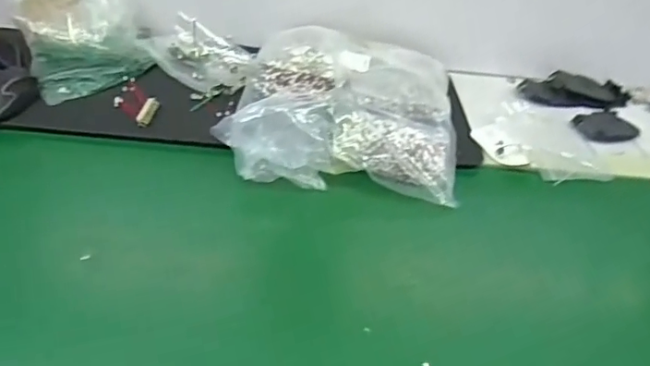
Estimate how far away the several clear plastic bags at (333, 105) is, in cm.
77.6
